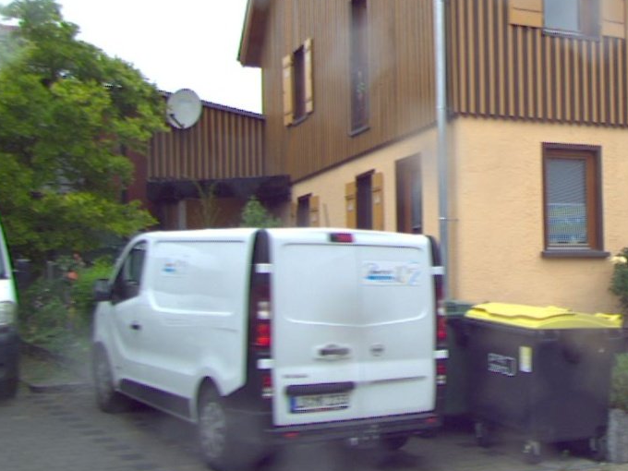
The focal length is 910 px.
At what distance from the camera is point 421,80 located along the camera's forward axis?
466 inches

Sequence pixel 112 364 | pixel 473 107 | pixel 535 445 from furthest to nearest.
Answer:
pixel 473 107 → pixel 112 364 → pixel 535 445

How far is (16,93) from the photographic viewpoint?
15252mm

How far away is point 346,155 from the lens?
48.4 feet

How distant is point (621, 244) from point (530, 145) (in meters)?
1.70

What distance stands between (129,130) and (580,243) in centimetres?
819

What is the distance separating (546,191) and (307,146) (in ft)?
19.4

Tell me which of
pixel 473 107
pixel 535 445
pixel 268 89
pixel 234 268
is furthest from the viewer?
pixel 268 89

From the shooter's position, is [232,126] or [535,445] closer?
[535,445]

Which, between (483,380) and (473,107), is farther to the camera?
(473,107)

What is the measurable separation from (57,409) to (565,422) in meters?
5.36

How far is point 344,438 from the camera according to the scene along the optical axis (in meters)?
7.16

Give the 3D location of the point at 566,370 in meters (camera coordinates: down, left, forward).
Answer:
(1.15, -2.23, 7.77)

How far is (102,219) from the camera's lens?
1609cm

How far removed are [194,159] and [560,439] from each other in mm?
12182

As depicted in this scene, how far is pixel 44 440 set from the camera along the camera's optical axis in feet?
27.8

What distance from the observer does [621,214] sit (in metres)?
11.8

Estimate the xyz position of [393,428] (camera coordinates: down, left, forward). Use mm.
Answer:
(1567, -677, 7595)

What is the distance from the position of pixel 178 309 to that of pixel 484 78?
16.9ft

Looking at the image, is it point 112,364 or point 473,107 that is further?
point 473,107

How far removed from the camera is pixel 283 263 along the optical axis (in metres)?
7.13

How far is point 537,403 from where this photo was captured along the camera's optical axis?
25.4ft

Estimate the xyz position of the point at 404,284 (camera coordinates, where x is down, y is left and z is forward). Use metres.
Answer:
(0.40, -0.77, 7.64)
